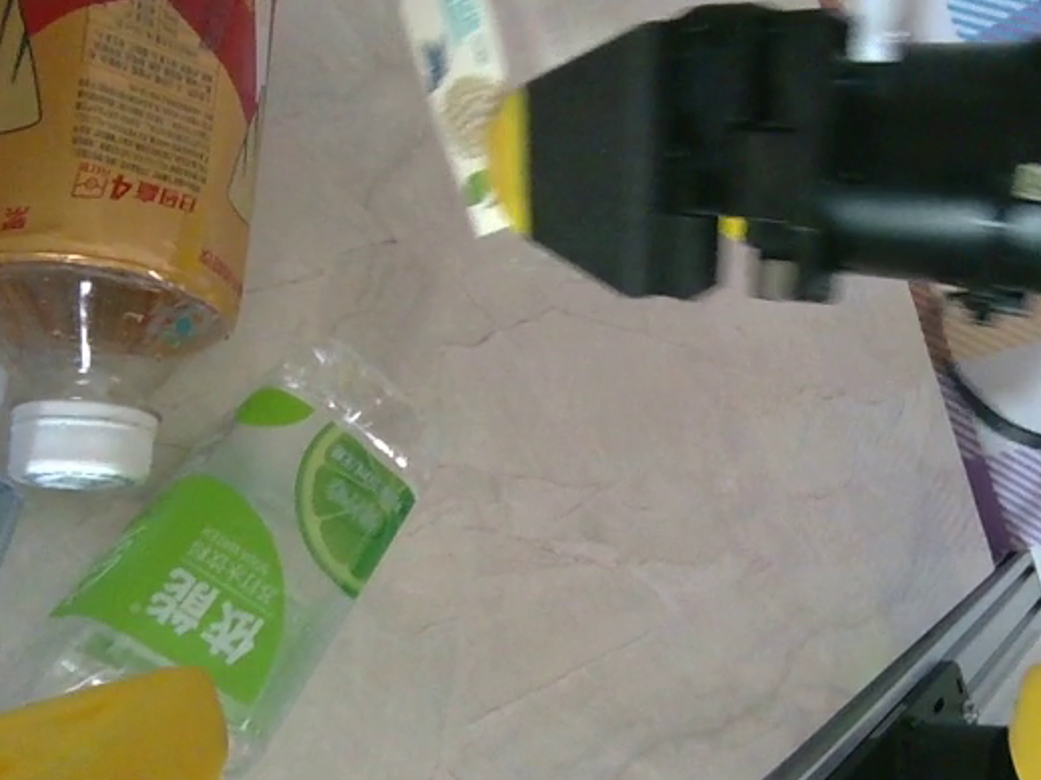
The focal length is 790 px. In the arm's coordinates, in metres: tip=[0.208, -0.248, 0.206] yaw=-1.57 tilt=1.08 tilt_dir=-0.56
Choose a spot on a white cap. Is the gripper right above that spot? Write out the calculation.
White cap: at (67, 444)
Going straight down, the gripper lands at: (145, 724)
Error right in the picture ≈ -0.041 m
Error up in the picture ≈ 0.062 m
Picture right, in the arm's axes = (cos(yaw), sin(yaw)) = (cos(-1.57), sin(-1.57)) = (0.001, -1.000)
Picture up, in the arm's axes = (-sin(yaw), cos(yaw)) = (1.000, 0.001)
Move = error right × picture right + error up × picture up = -0.041 × (0.001, -1.000) + 0.062 × (1.000, 0.001) = (0.062, 0.041) m
Target = tip + move = (0.208, -0.248) + (0.062, 0.041) = (0.270, -0.207) m
Distance to move = √(0.062² + 0.041²) = 0.074 m
Lined up (within 0.02 m)? 0.074 ≥ 0.02, so no
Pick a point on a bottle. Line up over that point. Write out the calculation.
Bottle: at (235, 578)
Going straight down, the gripper lands at: (145, 724)
Error right in the picture ≈ -0.002 m
Error up in the picture ≈ 0.033 m
Picture right, in the arm's axes = (cos(yaw), sin(yaw)) = (cos(-1.57), sin(-1.57)) = (0.001, -1.000)
Picture up, in the arm's axes = (-sin(yaw), cos(yaw)) = (1.000, 0.001)
Move = error right × picture right + error up × picture up = -0.002 × (0.001, -1.000) + 0.033 × (1.000, 0.001) = (0.033, 0.002) m
Target = tip + move = (0.208, -0.248) + (0.033, 0.002) = (0.241, -0.246) m
Distance to move = √(0.033² + 0.002²) = 0.033 m
Lined up to begin with (within 0.02 m)? 0.033 ≥ 0.02, so no
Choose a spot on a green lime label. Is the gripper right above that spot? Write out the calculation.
Green lime label: at (352, 504)
Going straight down, the gripper lands at: (145, 724)
Error right in the picture ≈ 0.025 m
Error up in the picture ≈ 0.056 m
Picture right, in the arm's axes = (cos(yaw), sin(yaw)) = (cos(-1.57), sin(-1.57)) = (0.001, -1.000)
Picture up, in the arm's axes = (-sin(yaw), cos(yaw)) = (1.000, 0.001)
Move = error right × picture right + error up × picture up = 0.025 × (0.001, -1.000) + 0.056 × (1.000, 0.001) = (0.056, -0.025) m
Target = tip + move = (0.208, -0.248) + (0.056, -0.025) = (0.264, -0.273) m
Distance to move = √(0.056² + (-0.025)²) = 0.061 m
Lined up (within 0.02 m)? 0.061 ≥ 0.02, so no
